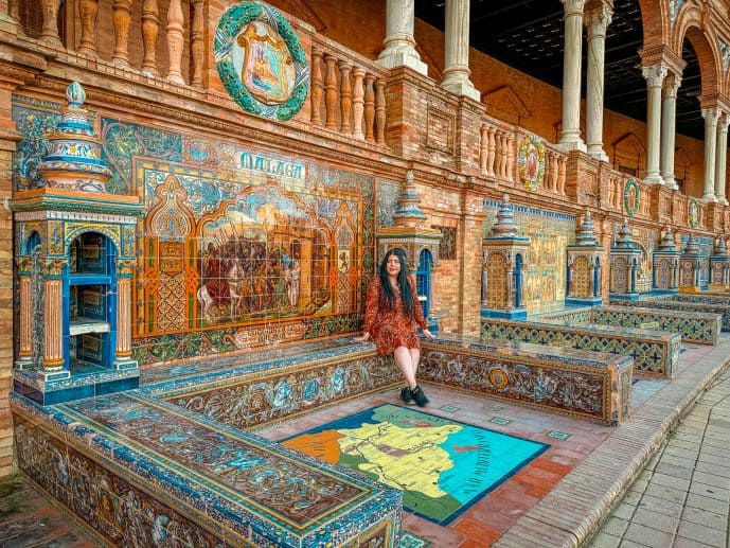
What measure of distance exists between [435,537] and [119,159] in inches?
148

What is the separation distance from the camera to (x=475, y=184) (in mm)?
8055

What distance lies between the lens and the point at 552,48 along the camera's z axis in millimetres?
15688

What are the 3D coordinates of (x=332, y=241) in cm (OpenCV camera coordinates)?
(-41, -41, 612)

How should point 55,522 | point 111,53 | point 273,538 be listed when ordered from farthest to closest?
point 111,53 → point 55,522 → point 273,538

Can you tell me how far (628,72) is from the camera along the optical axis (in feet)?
61.4

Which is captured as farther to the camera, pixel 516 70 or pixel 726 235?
pixel 726 235

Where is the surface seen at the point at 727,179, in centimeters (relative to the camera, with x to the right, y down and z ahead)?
(2114, -550, 2838)

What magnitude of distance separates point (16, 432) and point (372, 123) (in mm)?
5201

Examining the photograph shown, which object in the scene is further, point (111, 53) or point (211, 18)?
point (111, 53)

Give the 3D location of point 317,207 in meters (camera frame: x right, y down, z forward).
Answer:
(-0.58, -0.81, 5.88)

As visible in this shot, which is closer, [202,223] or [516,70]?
[202,223]

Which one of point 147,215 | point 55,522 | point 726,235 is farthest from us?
point 726,235

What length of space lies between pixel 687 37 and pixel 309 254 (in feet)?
61.3

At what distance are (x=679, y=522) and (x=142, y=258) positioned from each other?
15.0ft

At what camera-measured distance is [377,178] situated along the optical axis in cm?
666

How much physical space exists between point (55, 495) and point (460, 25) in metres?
8.33

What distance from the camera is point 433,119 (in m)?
7.42

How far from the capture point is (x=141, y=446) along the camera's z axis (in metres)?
2.56

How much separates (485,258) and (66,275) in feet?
23.4

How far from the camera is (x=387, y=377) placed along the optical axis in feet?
19.1

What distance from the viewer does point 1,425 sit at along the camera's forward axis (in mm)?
3436

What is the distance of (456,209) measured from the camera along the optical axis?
801cm
